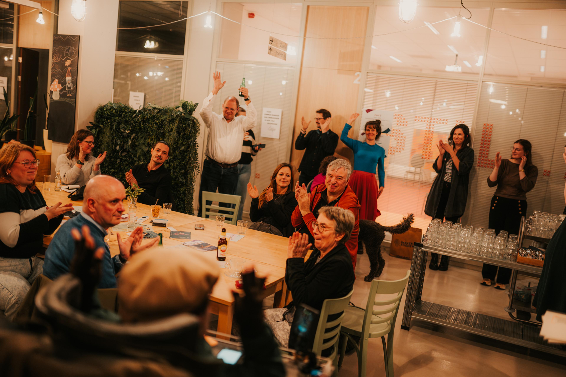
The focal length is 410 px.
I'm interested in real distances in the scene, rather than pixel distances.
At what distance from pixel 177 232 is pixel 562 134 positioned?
5105 millimetres

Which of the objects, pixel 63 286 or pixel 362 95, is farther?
pixel 362 95

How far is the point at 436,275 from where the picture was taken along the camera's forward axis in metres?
5.44

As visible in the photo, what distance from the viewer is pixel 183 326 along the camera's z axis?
0.86 meters

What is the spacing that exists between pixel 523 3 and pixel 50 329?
6437 millimetres

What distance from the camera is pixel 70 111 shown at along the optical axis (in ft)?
19.1

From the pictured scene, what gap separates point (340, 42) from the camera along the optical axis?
6.23 m

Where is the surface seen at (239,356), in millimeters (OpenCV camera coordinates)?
(-132, 506, 1227)

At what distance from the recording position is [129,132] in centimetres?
571

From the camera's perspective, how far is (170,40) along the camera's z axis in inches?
282

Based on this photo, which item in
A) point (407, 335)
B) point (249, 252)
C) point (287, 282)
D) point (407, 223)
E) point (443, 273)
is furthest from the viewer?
point (443, 273)

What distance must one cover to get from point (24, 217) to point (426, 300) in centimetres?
380

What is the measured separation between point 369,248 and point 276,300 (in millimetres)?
2098

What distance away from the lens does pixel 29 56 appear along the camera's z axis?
759 centimetres

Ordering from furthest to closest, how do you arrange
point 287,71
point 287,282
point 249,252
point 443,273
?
point 287,71
point 443,273
point 249,252
point 287,282

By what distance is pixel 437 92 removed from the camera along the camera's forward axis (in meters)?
5.88

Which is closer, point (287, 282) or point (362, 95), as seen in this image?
point (287, 282)

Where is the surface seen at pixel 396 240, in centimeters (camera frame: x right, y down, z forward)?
(167, 77, 600)

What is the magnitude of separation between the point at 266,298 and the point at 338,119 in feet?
10.8

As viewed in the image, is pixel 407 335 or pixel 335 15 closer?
pixel 407 335

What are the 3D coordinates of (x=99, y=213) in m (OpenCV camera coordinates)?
(-0.97, 0.13, 2.15)

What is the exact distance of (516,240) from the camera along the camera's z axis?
381 centimetres

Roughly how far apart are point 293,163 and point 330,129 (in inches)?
32.7
